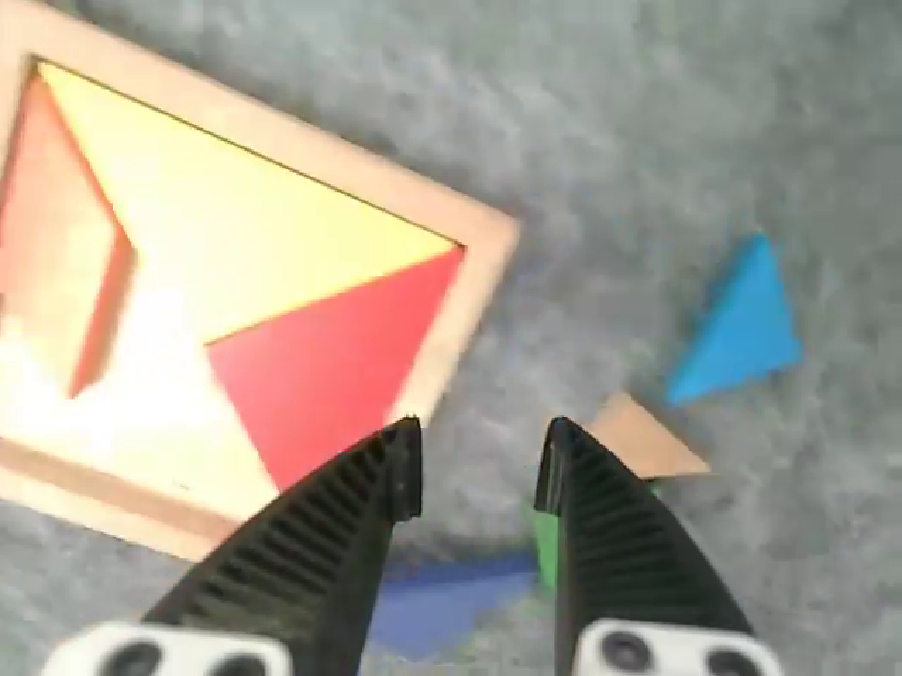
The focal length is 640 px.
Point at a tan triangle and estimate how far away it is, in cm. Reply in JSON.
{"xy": [641, 441], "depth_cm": 17.8}
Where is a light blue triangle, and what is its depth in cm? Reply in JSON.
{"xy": [736, 328], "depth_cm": 16.4}
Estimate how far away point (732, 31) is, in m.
0.148
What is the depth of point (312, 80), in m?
0.149
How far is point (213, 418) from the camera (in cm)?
17.6
